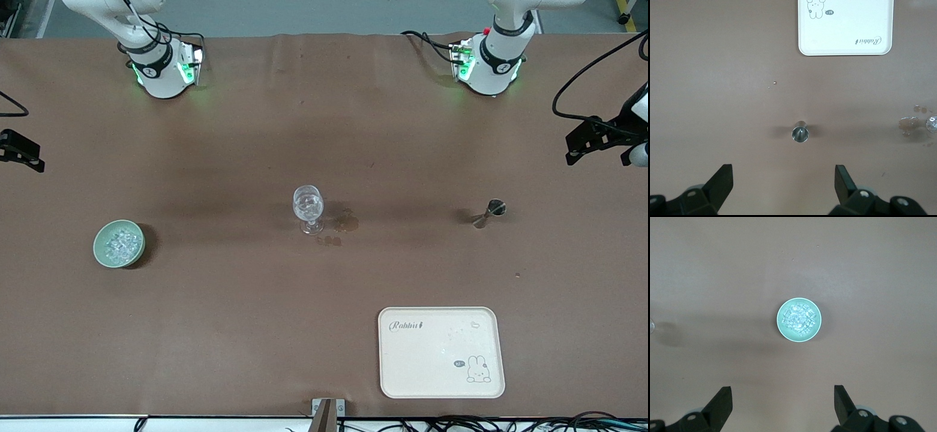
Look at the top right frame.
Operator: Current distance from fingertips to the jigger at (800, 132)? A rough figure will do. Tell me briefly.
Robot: Distance from the fingertips to the jigger at (800, 132): 34 centimeters.
